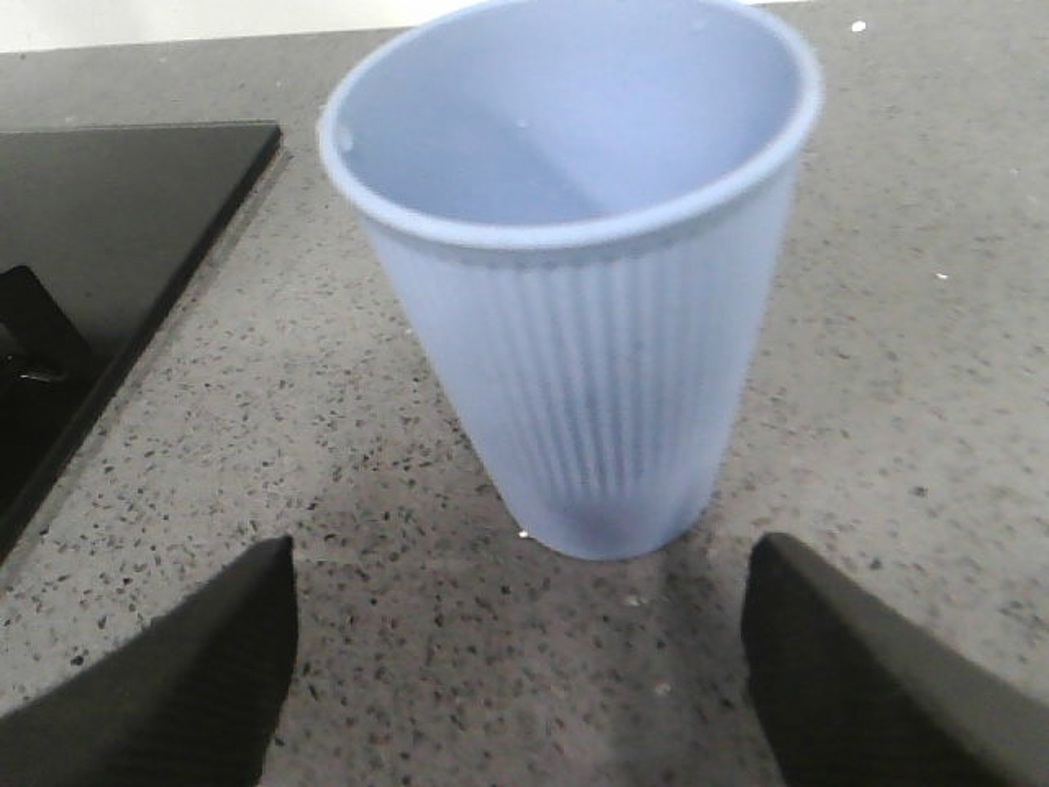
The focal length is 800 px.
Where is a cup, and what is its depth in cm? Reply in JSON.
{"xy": [574, 263], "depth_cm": 11.3}
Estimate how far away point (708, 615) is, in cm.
18.1
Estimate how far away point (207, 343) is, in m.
0.271
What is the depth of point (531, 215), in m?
0.190
